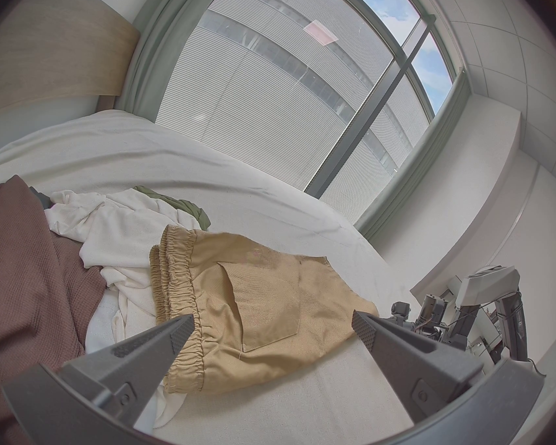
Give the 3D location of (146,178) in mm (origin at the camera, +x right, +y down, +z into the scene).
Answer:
(-316, -111, 335)

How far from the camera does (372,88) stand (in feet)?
3.729

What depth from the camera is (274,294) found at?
9.34 inches

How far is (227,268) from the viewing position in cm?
20.4

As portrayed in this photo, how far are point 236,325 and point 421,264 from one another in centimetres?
211.7

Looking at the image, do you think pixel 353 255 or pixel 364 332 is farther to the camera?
pixel 353 255

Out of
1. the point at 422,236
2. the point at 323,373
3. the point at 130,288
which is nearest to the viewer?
the point at 130,288

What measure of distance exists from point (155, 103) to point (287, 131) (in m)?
0.896

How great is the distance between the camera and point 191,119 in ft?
2.976

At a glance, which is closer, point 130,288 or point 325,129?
point 130,288

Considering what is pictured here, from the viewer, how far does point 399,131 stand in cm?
131.5

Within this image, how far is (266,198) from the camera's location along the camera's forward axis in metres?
0.682

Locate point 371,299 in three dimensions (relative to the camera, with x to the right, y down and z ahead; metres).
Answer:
(0.315, 0.252, 0.492)

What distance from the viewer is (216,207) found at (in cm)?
42.3

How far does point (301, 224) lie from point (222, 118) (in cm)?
88.5

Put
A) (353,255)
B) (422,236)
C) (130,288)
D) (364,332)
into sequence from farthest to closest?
(422,236)
(353,255)
(130,288)
(364,332)

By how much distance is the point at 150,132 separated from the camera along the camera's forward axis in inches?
23.57

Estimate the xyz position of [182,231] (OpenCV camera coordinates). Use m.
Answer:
(-0.096, 0.008, 0.155)

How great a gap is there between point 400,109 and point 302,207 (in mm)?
1420

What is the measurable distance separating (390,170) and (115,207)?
2.018m

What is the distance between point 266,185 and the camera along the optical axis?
2.846ft

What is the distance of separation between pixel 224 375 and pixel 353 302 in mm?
377

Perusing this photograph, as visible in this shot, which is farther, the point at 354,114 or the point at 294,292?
the point at 354,114
